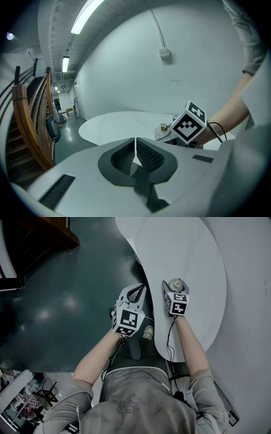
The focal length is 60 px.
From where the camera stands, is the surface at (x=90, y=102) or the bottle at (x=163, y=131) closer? the bottle at (x=163, y=131)
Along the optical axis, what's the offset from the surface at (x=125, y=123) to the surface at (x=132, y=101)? 28.1 cm
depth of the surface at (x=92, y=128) 46.3 cm
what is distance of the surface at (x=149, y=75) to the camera 59.6 cm
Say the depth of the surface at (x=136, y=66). 64.6 cm
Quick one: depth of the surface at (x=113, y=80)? 89.7 cm
